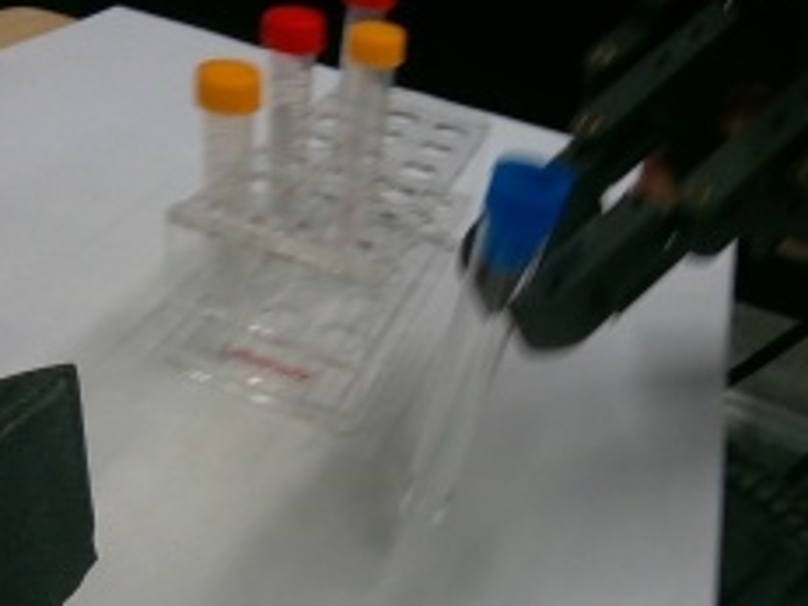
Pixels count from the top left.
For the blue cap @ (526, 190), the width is 14 mm.
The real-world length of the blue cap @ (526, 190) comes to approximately 24 mm.
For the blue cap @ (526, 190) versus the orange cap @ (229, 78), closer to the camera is the blue cap.
